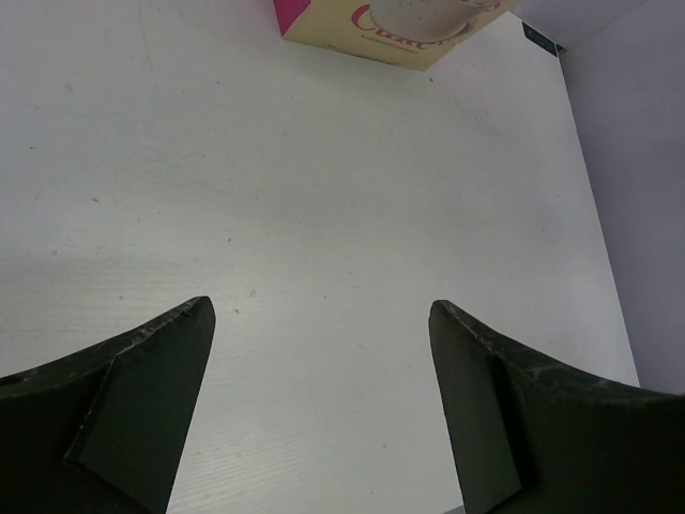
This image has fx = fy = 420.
The distance from the camera to pixel x=506, y=382 comes out to 3.2 inches.
Pixel x=567, y=287 sits 23.8 inches from the camera.
Of pixel x=249, y=292 and pixel x=451, y=324, the one nearer the lens is pixel x=451, y=324.
